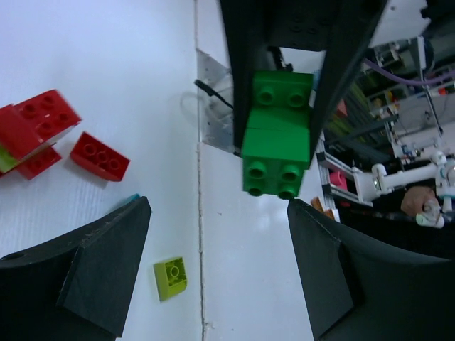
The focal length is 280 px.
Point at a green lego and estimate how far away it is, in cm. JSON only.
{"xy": [169, 271], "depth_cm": 35.0}
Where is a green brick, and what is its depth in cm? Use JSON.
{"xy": [275, 155], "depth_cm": 13.3}
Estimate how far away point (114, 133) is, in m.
0.365
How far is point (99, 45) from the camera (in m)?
0.382
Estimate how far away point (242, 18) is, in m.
0.130
